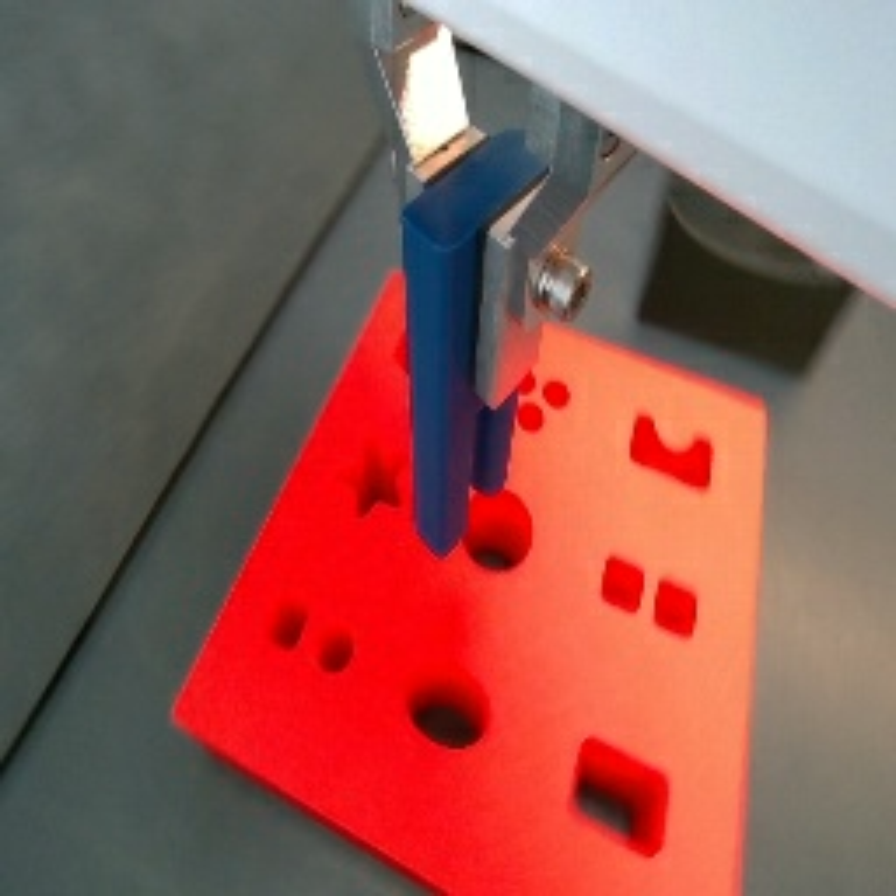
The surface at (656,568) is 5.0 cm above the table.
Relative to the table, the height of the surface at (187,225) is 6.1 cm.
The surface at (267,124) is 6.1 cm above the table.
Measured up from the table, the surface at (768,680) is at 0.0 cm.
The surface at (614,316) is 0.0 cm above the table.
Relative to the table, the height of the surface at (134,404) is 3.6 cm.
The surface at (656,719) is 5.0 cm above the table.
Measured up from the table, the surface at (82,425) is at 4.8 cm.
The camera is 28.9 cm above the table.
